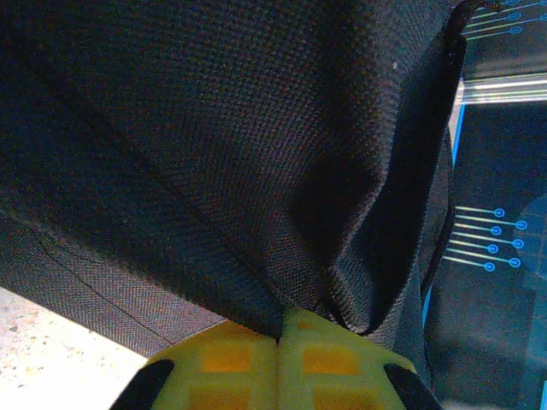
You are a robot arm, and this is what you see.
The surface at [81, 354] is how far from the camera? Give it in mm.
160 mm

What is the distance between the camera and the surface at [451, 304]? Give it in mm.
689 mm

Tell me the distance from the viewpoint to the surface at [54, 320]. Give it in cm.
14.9 cm

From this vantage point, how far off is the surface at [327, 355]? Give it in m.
0.067 m

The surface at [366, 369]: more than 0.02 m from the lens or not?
yes

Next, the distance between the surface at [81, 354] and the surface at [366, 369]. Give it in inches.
6.1 in

